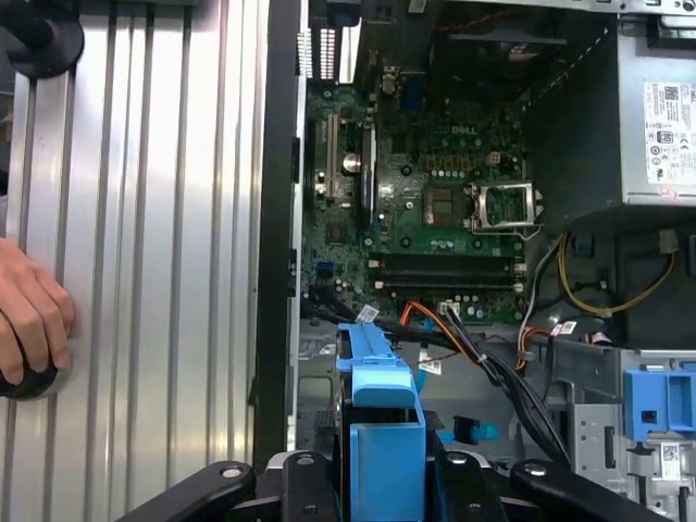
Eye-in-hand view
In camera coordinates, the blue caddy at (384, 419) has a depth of 4.9 inches.
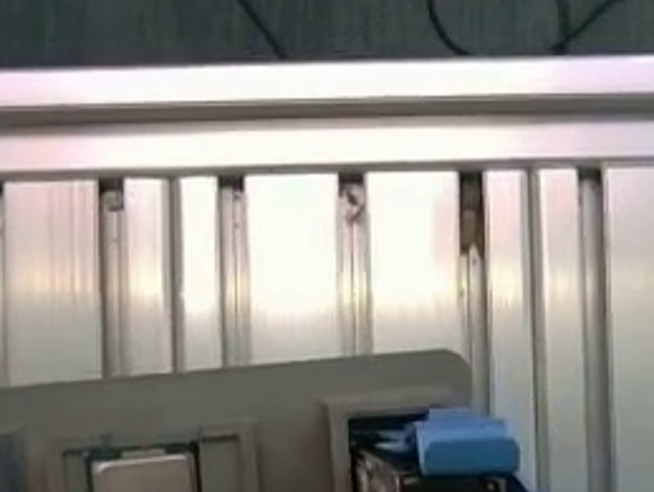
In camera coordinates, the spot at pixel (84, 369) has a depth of 13.0 inches.
